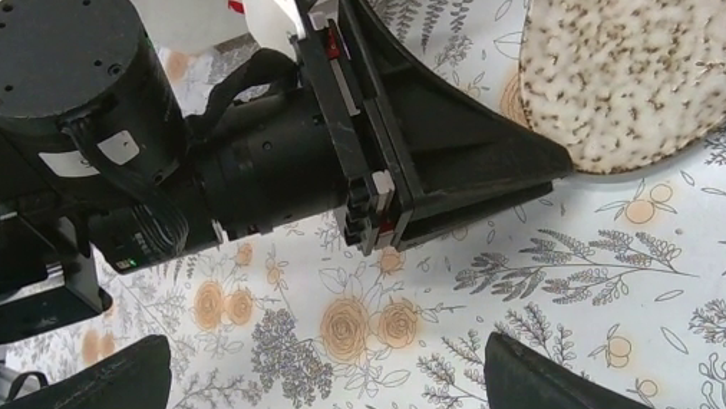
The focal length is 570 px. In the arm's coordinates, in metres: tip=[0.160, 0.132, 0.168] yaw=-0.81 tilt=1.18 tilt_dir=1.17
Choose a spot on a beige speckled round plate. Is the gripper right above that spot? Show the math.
Beige speckled round plate: pixel (657, 25)
Spot straight below the gripper: (561, 352)
Error right in the image ≈ 0.052 m
Error up in the image ≈ 0.141 m
Image right, in the arm's axes = (cos(yaw), sin(yaw)) = (cos(-0.81), sin(-0.81)) = (0.689, -0.724)
Image up, in the arm's axes = (-sin(yaw), cos(yaw)) = (0.724, 0.689)
Move = error right * image right + error up * image up = 0.052 * (0.689, -0.724) + 0.141 * (0.724, 0.689) = (0.138, 0.060) m
Target = tip + move = (0.160, 0.132) + (0.138, 0.060) = (0.298, 0.192) m
Length of the move = sqrt(0.138^2 + 0.060^2) = 0.150 m
Lined up (within 0.02 m)? 0.150 >= 0.02, so no
